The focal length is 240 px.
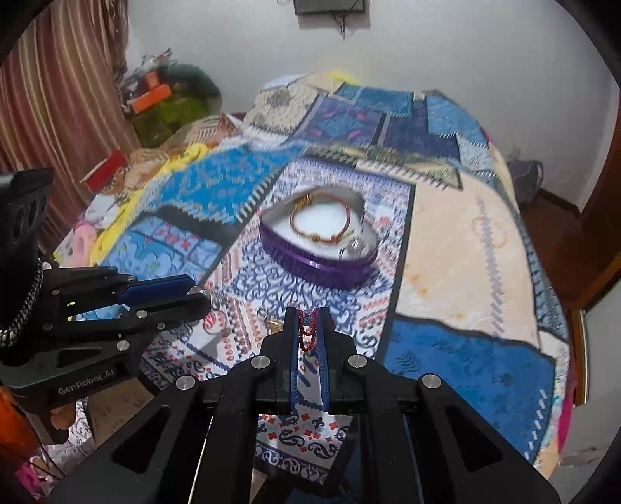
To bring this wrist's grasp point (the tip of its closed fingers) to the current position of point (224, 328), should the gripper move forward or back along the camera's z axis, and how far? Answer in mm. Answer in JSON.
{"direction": "forward", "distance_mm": 44}

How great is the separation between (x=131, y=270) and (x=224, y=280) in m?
0.127

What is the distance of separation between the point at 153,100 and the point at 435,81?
5.719 feet

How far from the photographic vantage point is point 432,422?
4.8cm

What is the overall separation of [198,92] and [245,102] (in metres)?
0.375

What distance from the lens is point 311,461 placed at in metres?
0.090

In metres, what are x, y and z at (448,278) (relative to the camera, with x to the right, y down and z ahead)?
(0.134, 0.021, 0.191)

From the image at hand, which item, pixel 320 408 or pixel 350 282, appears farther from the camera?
pixel 350 282

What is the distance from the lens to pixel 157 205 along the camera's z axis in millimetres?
320

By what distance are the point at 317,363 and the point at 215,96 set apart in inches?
76.95

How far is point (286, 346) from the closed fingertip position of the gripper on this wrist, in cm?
4.2

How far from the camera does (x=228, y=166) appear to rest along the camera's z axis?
349mm

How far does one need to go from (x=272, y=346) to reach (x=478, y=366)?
15.1 centimetres

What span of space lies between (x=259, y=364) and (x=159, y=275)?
191 millimetres

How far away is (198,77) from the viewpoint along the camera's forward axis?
1.196 metres

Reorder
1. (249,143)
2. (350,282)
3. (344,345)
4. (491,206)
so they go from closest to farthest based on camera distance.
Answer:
(344,345), (350,282), (491,206), (249,143)

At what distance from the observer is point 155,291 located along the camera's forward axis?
0.467 ft

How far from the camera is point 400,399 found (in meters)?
0.061

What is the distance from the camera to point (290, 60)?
1.133 metres

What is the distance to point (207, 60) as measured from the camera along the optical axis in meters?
1.219

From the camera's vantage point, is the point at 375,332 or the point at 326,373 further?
the point at 375,332

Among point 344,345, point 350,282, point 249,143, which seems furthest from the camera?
point 249,143

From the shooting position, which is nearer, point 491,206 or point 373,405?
point 373,405

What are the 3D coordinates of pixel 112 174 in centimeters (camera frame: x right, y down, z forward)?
(-93.4, -40.3, 84.8)

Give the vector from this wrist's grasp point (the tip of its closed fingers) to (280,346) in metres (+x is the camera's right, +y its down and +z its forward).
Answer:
(-0.010, -0.002, -0.042)

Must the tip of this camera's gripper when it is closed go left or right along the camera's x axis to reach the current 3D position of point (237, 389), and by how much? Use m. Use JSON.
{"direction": "left", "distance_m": 0.021}

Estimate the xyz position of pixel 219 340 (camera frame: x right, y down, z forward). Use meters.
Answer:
(-0.063, 0.064, 0.167)
